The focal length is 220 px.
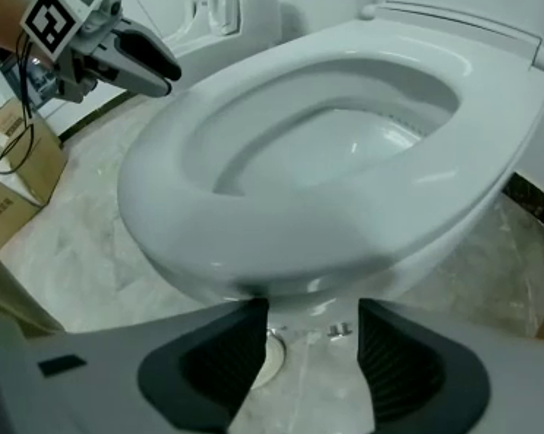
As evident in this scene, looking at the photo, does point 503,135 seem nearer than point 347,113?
Yes

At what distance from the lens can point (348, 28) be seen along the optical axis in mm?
304

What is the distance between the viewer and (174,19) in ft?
5.345

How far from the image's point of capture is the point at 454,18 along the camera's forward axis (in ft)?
0.624

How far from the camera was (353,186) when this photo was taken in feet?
0.386

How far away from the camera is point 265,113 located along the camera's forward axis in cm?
29.3

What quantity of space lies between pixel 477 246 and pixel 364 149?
44.6cm

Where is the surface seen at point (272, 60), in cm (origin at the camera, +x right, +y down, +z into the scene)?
(-0.6, -22.6, 27.7)

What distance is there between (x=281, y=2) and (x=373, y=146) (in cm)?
117.4

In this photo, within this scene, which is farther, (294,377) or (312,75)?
(294,377)

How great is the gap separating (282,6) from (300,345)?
4.955 ft

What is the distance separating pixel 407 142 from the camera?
0.335m

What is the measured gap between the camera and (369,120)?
14.47 inches

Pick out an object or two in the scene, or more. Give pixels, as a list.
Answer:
- seat (192, 195)

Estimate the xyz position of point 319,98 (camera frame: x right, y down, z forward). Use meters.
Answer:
(0.075, -0.197, 0.328)

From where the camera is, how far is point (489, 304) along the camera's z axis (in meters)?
0.373

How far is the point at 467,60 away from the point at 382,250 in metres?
0.293

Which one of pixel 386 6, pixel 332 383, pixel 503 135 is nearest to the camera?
pixel 503 135
